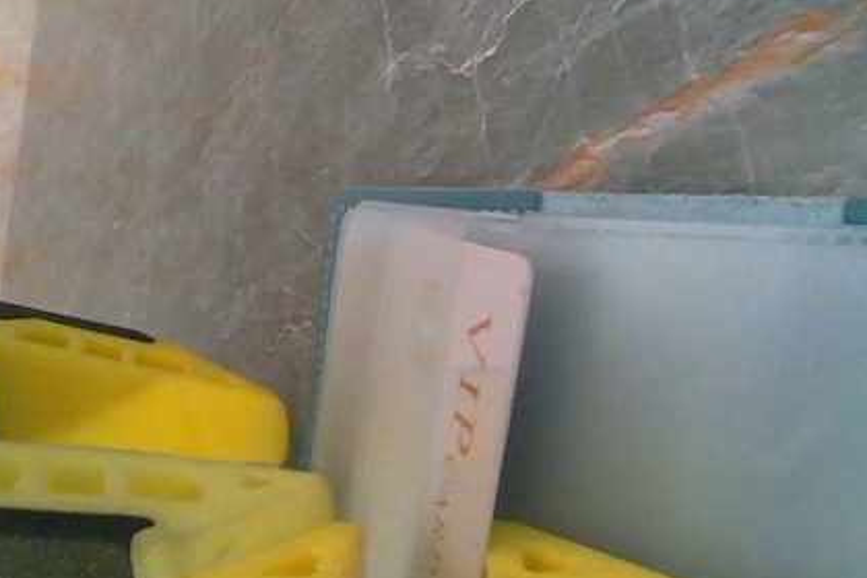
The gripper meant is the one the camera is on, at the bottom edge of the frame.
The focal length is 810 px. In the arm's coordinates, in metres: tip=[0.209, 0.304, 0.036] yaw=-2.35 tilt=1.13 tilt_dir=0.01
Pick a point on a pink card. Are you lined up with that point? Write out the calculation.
Pink card: pixel (451, 389)
Where the gripper would land if lowered straight down: (570, 545)
Gap right in the picture ≈ 0.017 m (measured parallel to the ground, though from here the point appears left of the landing spot)
Gap up in the picture ≈ 0.018 m
Picture right, in the arm's axes = (cos(yaw), sin(yaw)) = (cos(-2.35), sin(-2.35)) = (-0.703, -0.711)
Picture up, in the arm's axes = (-sin(yaw), cos(yaw)) = (0.711, -0.703)
Move = gap right × picture right + gap up × picture up = 0.017 × (-0.703, -0.711) + 0.018 × (0.711, -0.703) = (0.001, -0.025) m
Goal = tip + move = (0.209, 0.304) + (0.001, -0.025) = (0.210, 0.279) m
Length of the move = √(0.001² + (-0.025)²) = 0.025 m
Lined up (within 0.02 m)? 0.025 ≥ 0.02, so no
